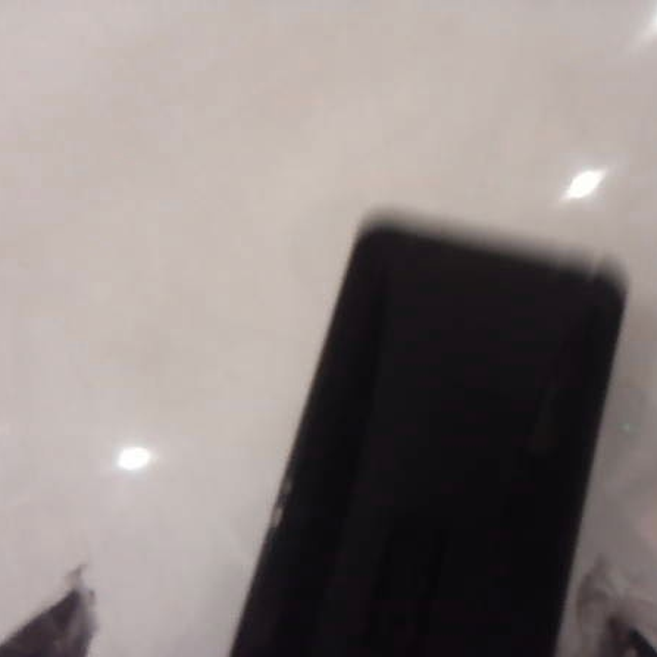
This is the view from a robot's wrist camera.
**the white whiteboard near (146, 219) less than 5cm from the end effector fingertips
(Y/N)**
N.

